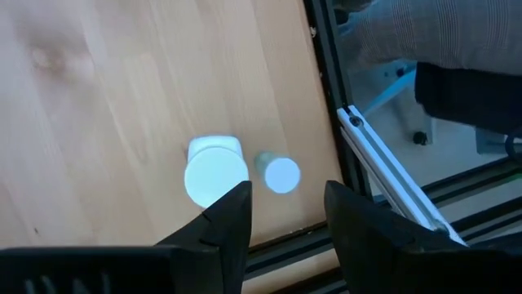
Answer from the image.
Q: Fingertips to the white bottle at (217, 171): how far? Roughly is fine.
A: 64 mm.
